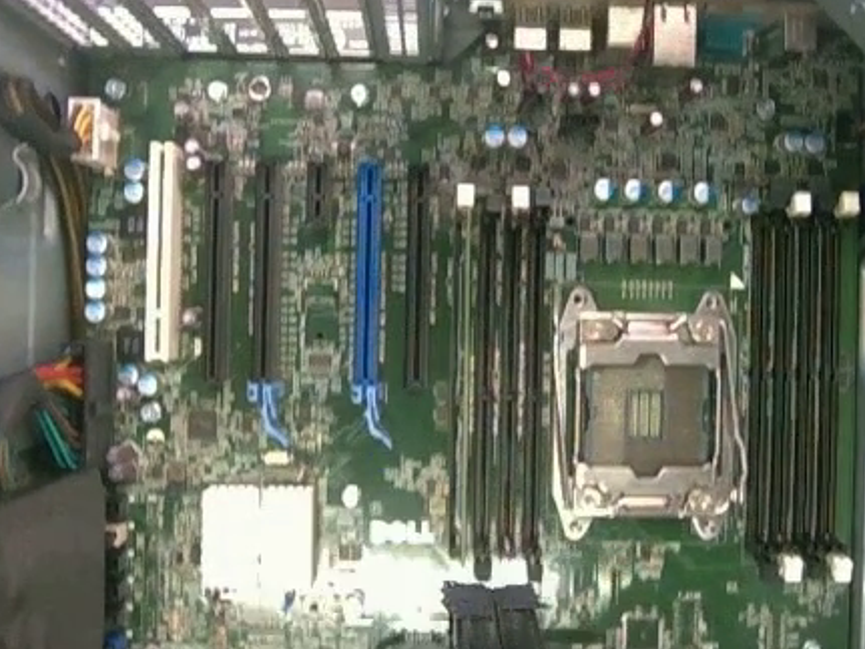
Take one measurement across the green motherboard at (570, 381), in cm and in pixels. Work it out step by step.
Real size ≈ 30.6 cm
Edges: (119, 396), (851, 372)
Size in the image = √((851 − 119)² + (396 − 372)²) = 732 px
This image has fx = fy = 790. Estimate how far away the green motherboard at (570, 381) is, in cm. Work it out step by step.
Distance from the camera = focal length × real size ÷ size in the image = 790 × 30.6 ÷ 732 = 33.0 cm
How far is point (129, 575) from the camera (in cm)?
32.6
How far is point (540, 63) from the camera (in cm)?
33.3
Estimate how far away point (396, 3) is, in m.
0.266
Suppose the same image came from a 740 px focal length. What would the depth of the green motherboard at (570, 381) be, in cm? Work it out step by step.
Distance from the camera = focal length × real size ÷ size in the image = 740 × 30.6 ÷ 732 = 30.9 cm
